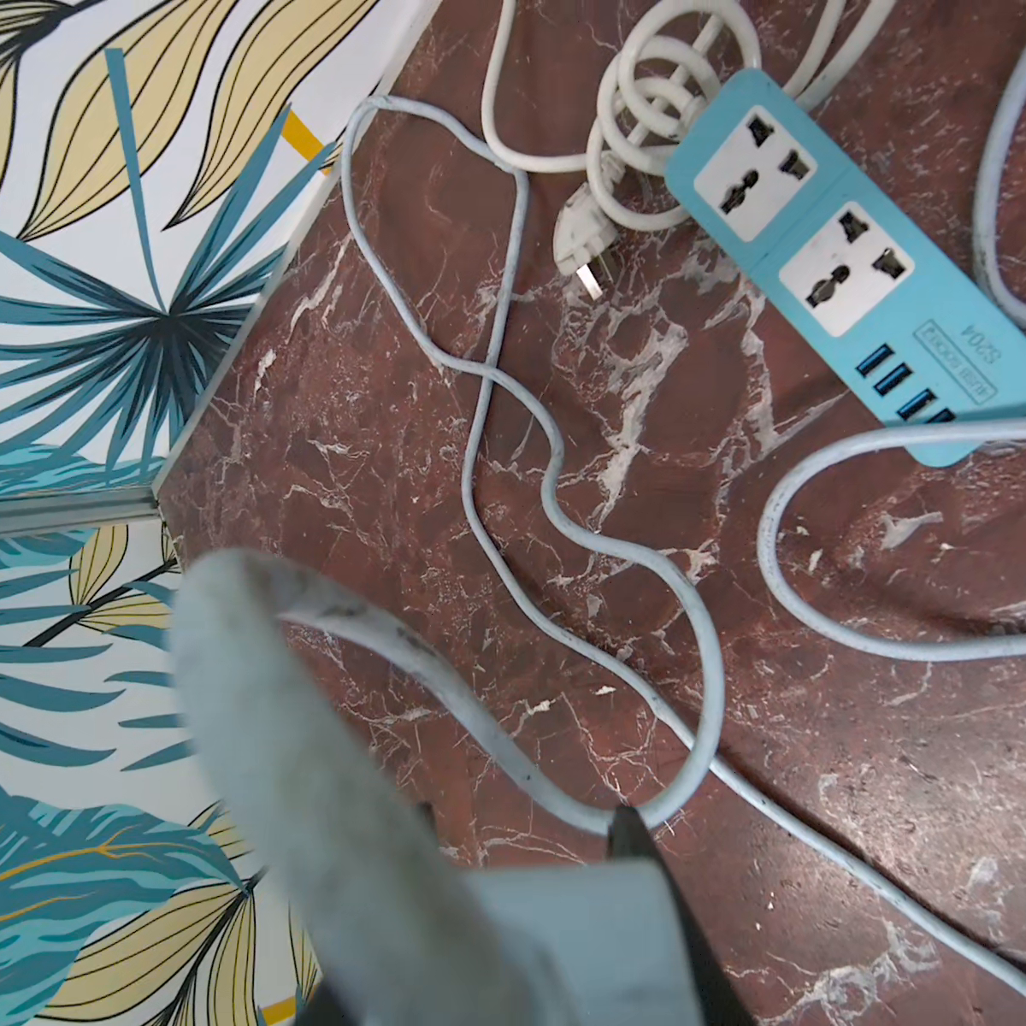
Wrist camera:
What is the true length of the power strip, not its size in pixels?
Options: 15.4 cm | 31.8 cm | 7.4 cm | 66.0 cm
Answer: 15.4 cm
